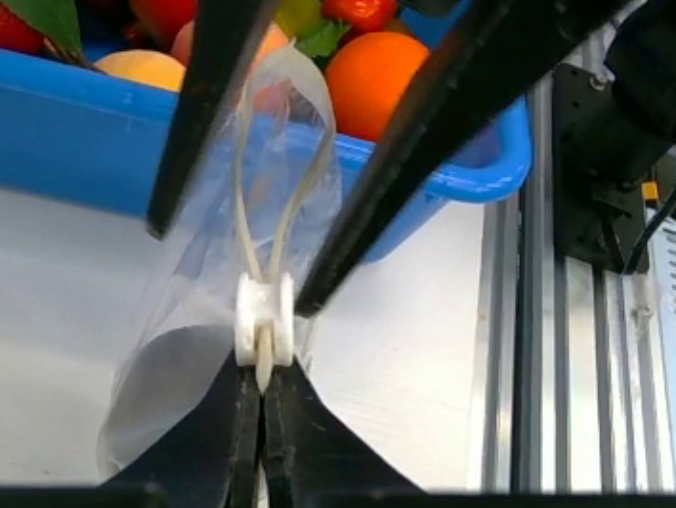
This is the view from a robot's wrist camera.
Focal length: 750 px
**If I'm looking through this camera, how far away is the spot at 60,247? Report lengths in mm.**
407 millimetres

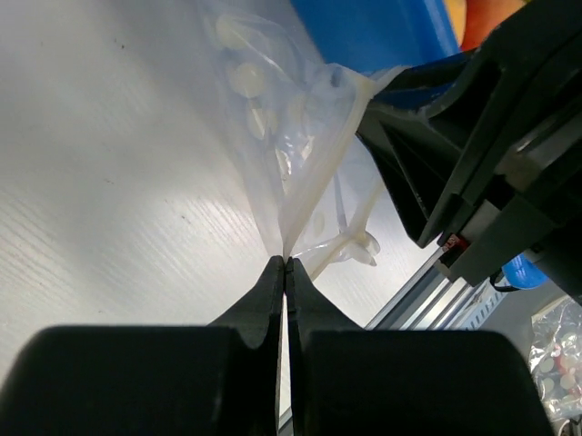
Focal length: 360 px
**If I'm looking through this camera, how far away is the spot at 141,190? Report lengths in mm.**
221 millimetres

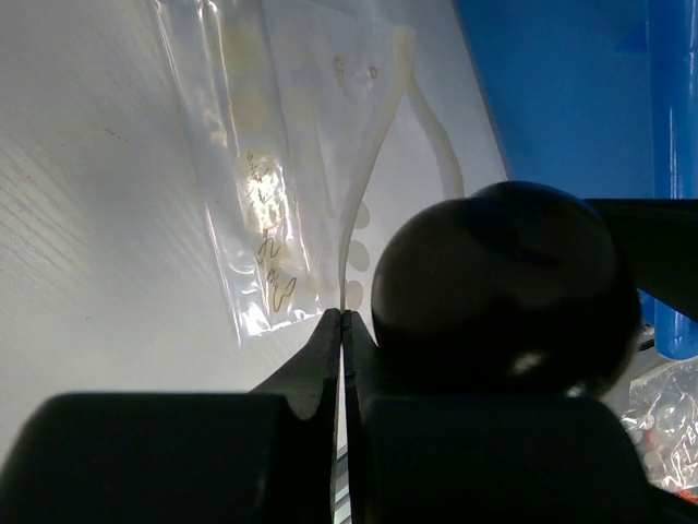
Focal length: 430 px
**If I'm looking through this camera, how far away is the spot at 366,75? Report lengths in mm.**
210 millimetres

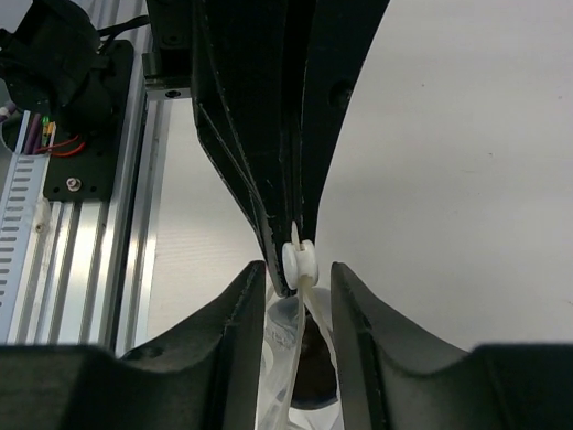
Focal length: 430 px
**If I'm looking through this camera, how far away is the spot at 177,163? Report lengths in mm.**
460 millimetres

